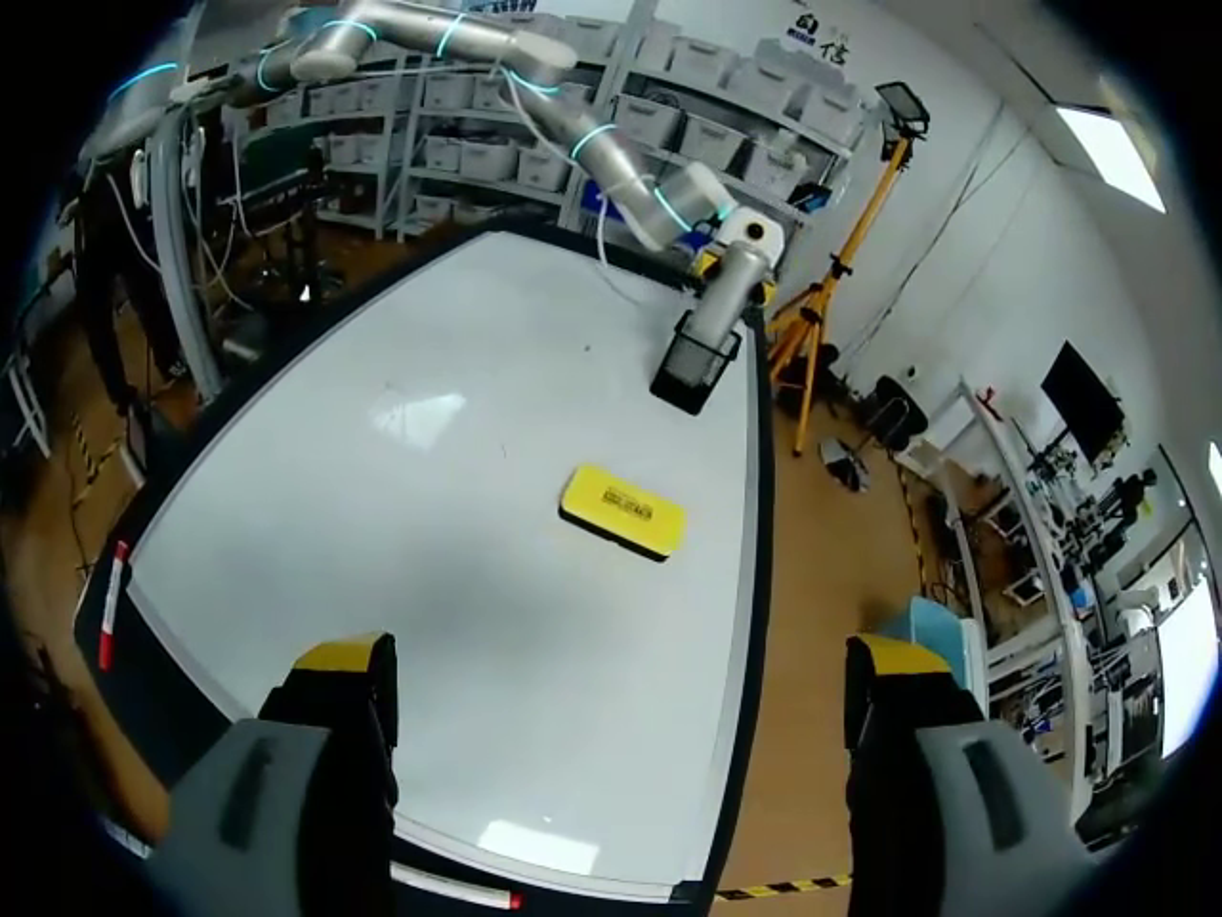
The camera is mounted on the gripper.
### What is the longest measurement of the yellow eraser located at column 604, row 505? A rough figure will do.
approximately 11 centimeters

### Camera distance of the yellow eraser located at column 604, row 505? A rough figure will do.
approximately 35 centimeters

